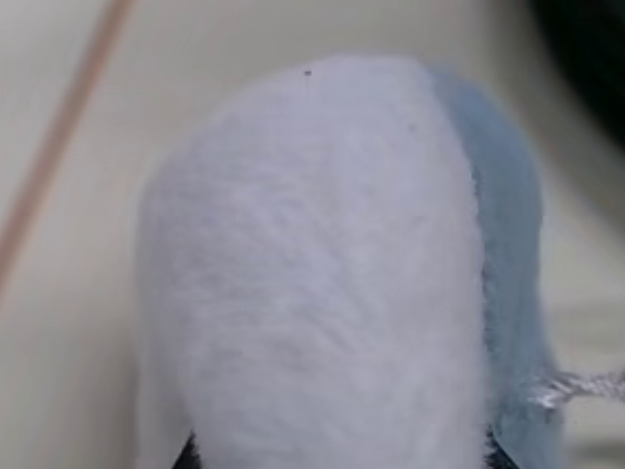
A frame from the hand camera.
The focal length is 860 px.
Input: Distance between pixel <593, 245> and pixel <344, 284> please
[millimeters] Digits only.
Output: 82
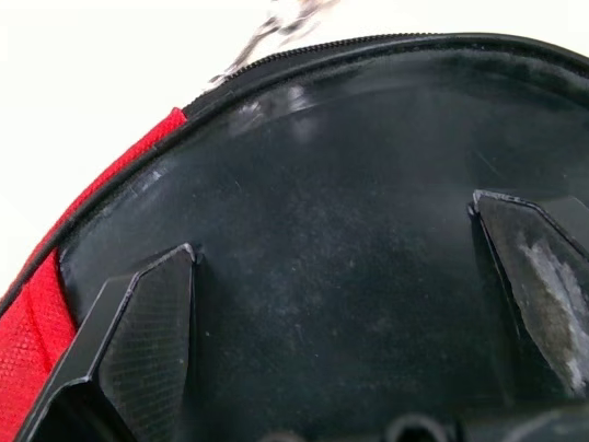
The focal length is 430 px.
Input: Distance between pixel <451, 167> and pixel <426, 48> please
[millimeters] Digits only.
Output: 32
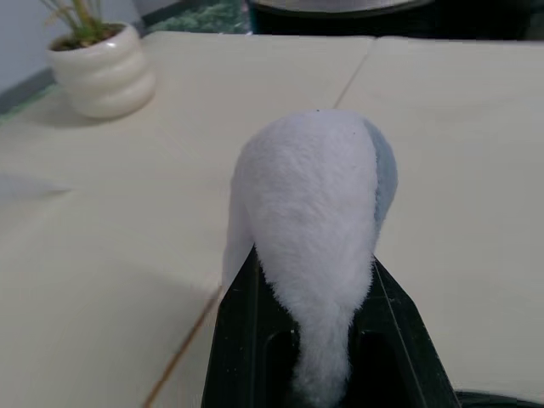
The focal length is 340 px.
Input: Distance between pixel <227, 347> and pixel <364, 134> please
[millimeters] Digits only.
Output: 52
